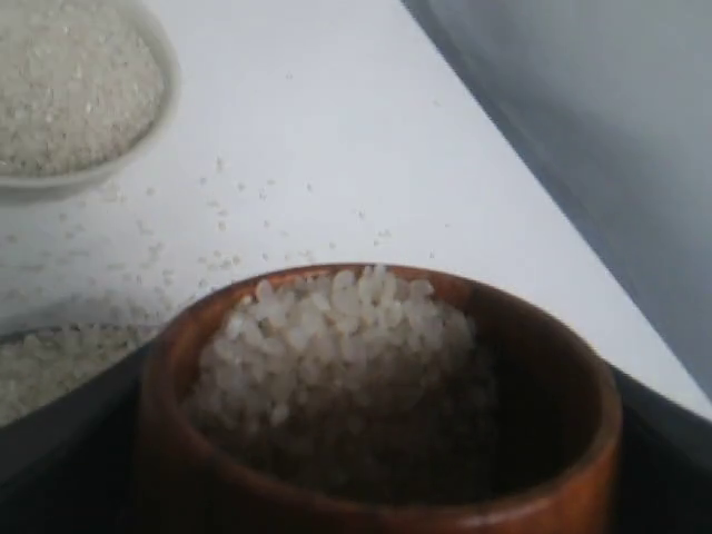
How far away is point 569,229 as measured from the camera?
0.418m

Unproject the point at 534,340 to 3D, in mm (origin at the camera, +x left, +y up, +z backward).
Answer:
(-34, -18, -106)

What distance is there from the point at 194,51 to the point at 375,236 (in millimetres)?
156

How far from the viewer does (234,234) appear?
291 mm

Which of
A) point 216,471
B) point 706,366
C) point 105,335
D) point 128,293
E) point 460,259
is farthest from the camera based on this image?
point 706,366

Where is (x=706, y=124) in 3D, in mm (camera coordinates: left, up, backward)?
(-240, 83, -377)

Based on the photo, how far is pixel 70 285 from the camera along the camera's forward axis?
245 mm

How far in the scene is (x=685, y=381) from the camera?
1.311ft

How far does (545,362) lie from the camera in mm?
103

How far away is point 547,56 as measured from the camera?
0.445m

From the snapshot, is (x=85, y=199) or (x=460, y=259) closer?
(x=85, y=199)

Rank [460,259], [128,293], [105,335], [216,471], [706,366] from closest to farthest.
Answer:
1. [216,471]
2. [105,335]
3. [128,293]
4. [460,259]
5. [706,366]

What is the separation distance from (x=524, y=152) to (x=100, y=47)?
1.193 ft

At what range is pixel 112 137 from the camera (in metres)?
0.235

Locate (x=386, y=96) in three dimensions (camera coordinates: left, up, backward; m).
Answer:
(-0.022, 0.106, -0.393)

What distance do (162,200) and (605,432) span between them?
248mm

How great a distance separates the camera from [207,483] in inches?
2.58

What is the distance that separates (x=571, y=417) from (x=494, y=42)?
0.442 meters

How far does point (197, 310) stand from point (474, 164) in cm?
33.3

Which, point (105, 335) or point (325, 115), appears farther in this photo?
point (325, 115)

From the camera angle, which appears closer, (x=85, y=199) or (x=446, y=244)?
(x=85, y=199)

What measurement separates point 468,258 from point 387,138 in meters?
0.098

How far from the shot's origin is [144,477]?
0.253ft
